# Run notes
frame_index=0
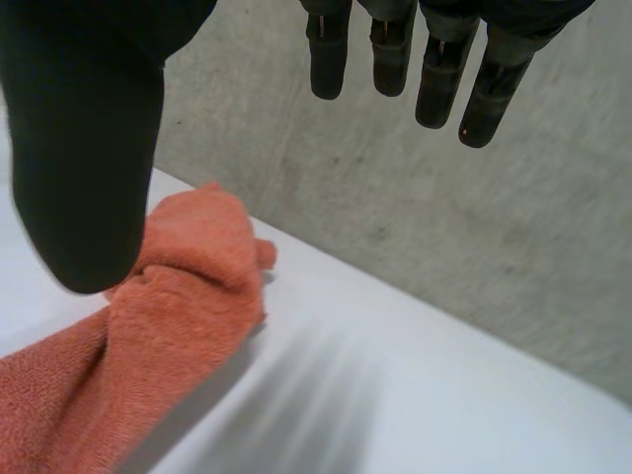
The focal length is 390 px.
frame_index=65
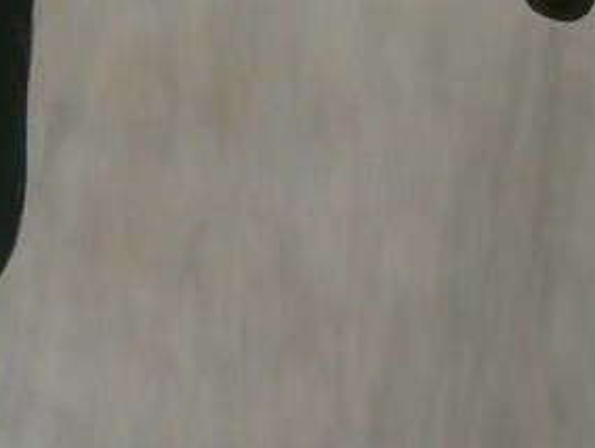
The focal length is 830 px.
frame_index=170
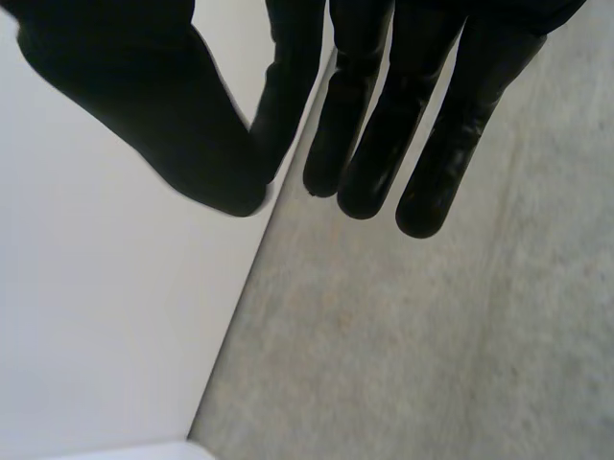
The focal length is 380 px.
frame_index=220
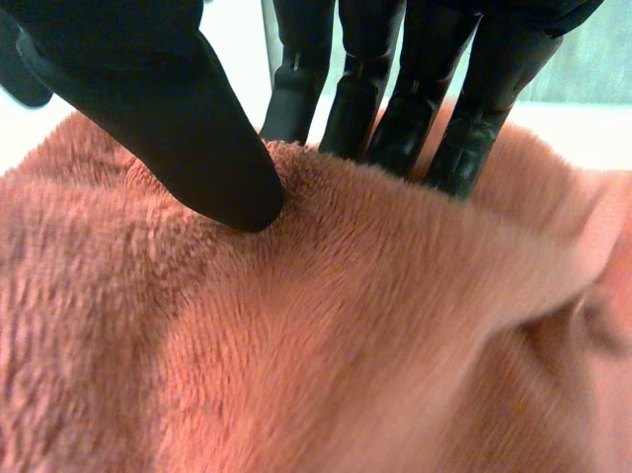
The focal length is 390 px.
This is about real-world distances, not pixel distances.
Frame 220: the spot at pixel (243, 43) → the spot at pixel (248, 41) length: 15 mm
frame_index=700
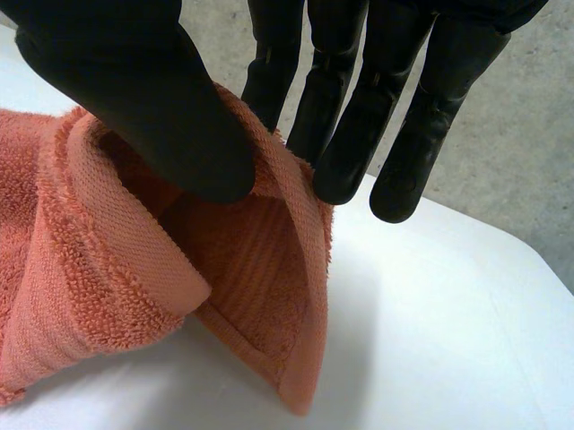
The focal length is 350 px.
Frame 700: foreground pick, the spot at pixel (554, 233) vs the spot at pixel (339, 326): The spot at pixel (339, 326)
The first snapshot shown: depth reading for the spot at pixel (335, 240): 669 mm
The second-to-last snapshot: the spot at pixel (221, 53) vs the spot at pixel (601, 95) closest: The spot at pixel (601, 95)
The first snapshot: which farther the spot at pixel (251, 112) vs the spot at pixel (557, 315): The spot at pixel (251, 112)
